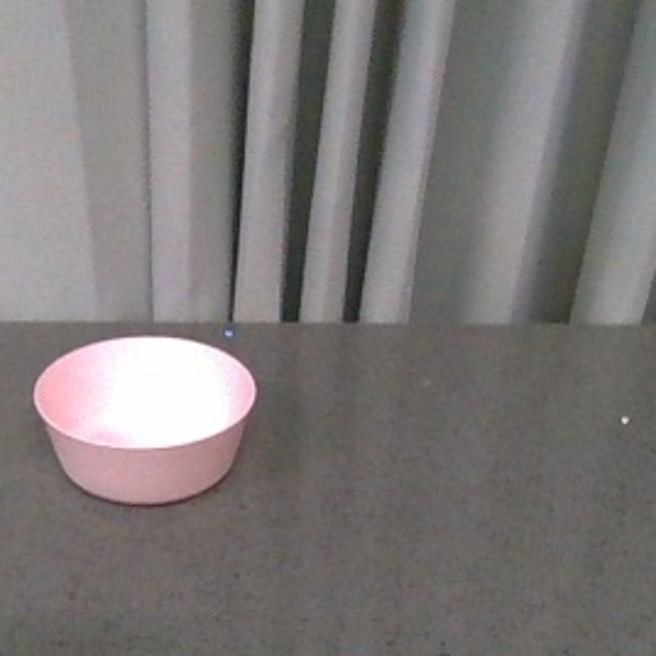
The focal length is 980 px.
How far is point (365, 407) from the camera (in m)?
0.617
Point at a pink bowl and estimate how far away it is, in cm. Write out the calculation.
Position in the image: (145, 412)
Endpoints: (45, 421), (243, 421)
Size in pixels = 243 − 45 = 198 px
Real size ≈ 11.1 cm
Depth = focal length × real size / size in pixels = 980 × 11.1 / 198 = 54.9 cm
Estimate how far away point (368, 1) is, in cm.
56.7
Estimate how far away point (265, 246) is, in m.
0.669
